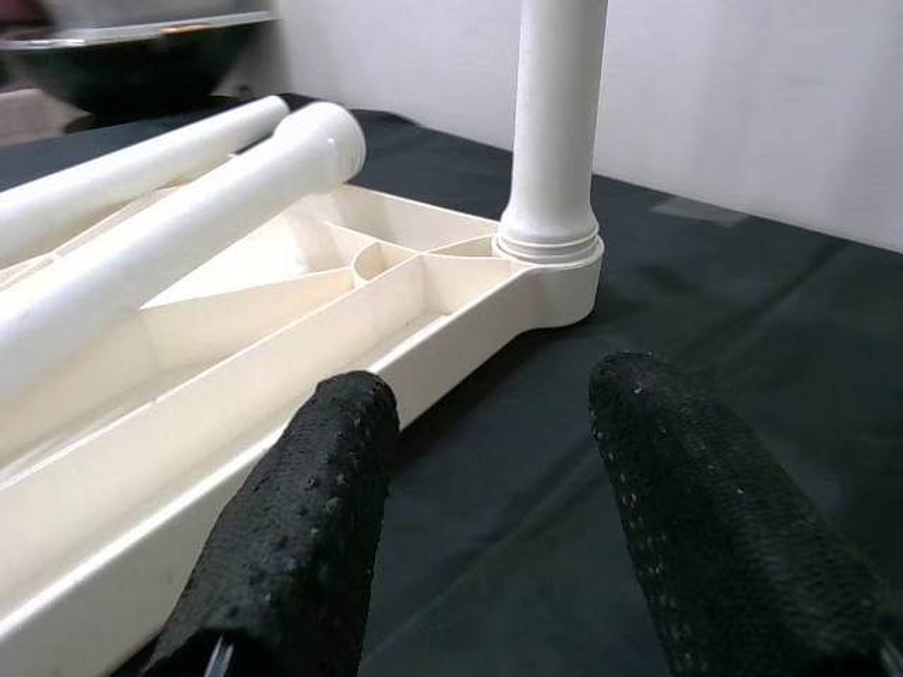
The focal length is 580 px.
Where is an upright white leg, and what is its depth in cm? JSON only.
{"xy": [558, 127], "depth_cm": 27.3}
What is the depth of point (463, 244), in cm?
31.8
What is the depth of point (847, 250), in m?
0.39
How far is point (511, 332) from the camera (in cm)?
29.5
